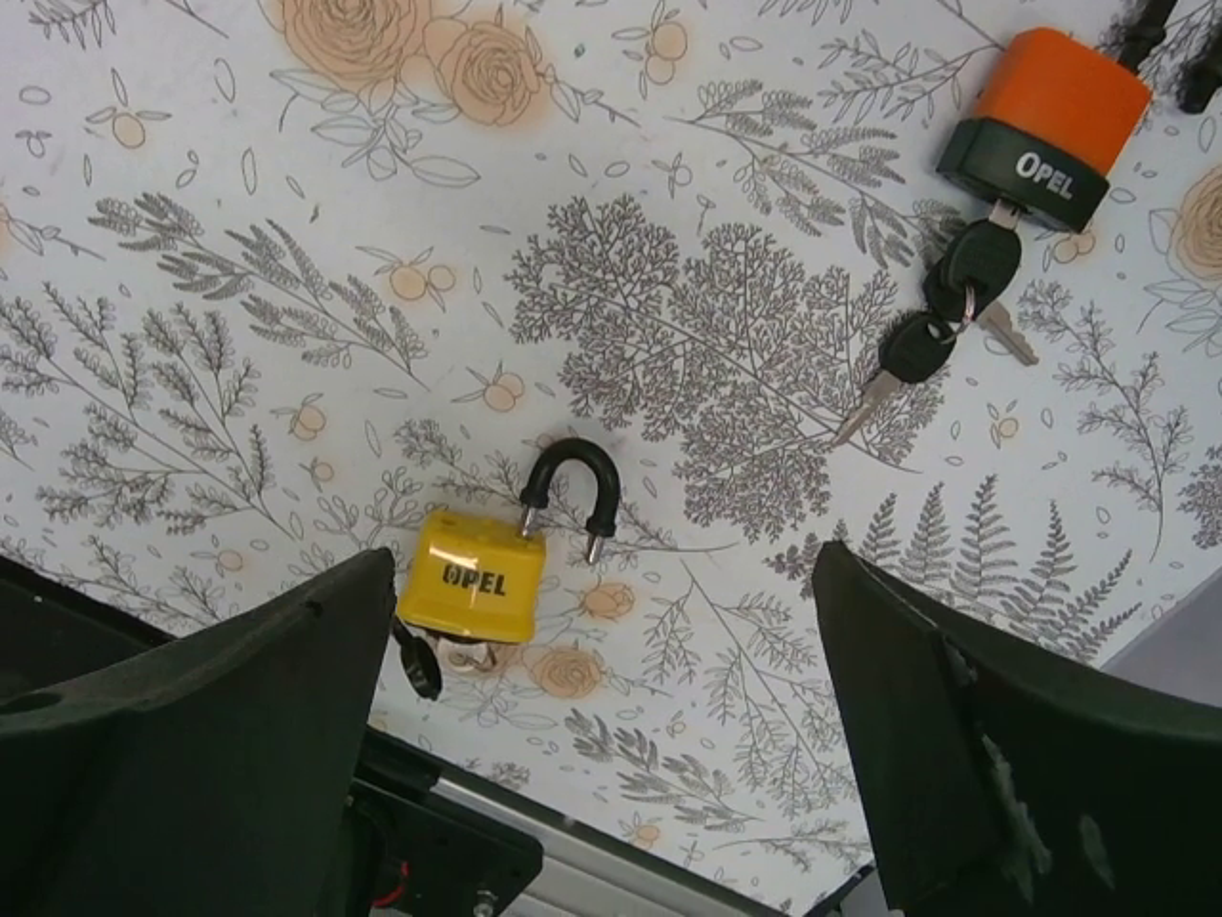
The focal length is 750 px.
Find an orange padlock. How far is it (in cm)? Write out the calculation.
Position in the image: (1054, 119)
Edges: (982, 95), (1114, 161)
Apparent size = √((1114 - 982)² + (161 - 95)²) = 148 px
Physical size ≈ 4.2 cm
Depth = focal length × physical size / apparent size = 750 × 4.2 / 148 = 21.3 cm
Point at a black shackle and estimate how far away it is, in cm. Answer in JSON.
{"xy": [566, 449], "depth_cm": 26.1}
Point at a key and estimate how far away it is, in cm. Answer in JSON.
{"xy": [919, 344], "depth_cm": 24.8}
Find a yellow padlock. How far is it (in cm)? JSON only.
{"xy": [478, 568], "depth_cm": 25.5}
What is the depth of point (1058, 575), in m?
0.30
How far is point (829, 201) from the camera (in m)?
0.23
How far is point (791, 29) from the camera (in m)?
0.21
